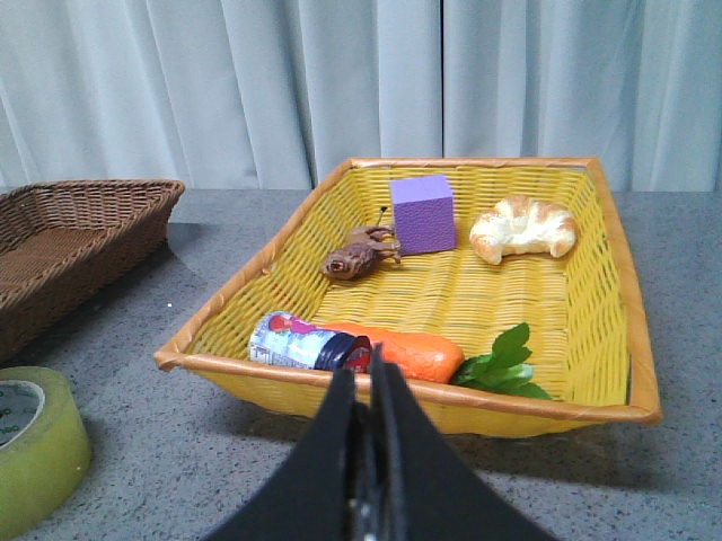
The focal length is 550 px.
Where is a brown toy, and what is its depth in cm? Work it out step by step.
Pixel: (352, 262)
Edge pixels: (321, 266), (387, 242)
Apparent size = sqrt((387 - 321)**2 + (266 - 242)**2) = 70 px
Actual size ~ 6.9 cm
Distance = focal length * actual size / apparent size = 550 * 6.9 / 70 = 54.2 cm
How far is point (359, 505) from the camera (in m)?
0.086
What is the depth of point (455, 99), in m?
0.710
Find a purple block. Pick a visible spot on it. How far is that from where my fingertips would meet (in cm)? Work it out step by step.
Where the fingertips would meet: at (371, 409), depth ~ 11.7 cm
Purple block: at (422, 200), depth ~ 53.9 cm
Ahead = object depth - fingertip depth = 53.9 - 11.7 = 42.2 cm
Right of the fingertips ~ 6.0 cm
Down from the fingertips ~ -8.8 cm
Distance = sqrt(ahead**2 + right**2 + down**2) = sqrt(42.2**2 + 6.0**2 + (-8.8)**2) = 43.5 cm
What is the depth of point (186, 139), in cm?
83.8
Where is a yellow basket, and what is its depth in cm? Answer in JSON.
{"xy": [580, 304], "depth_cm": 43.6}
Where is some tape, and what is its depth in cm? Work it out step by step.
Pixel: (46, 453)
Edge pixels: (45, 369), (45, 516)
Apparent size = 516 - 369 = 147 px
Actual size ~ 9.4 cm
Distance = focal length * actual size / apparent size = 550 * 9.4 / 147 = 35.2 cm
